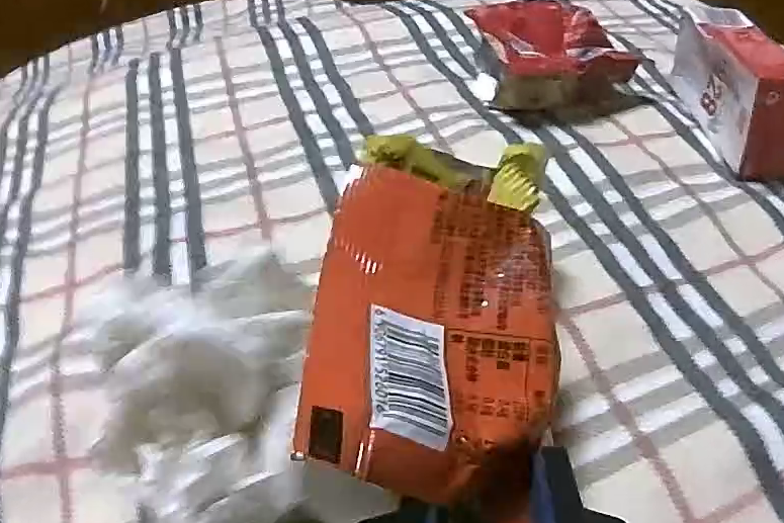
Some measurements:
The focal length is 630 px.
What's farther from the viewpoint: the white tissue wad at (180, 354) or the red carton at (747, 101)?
the red carton
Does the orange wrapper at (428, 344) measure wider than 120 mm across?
no
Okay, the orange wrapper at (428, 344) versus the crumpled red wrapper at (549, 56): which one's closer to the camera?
the orange wrapper
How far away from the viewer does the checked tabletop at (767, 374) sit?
17.4 cm
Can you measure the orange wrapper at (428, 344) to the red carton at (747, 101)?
18.6 cm
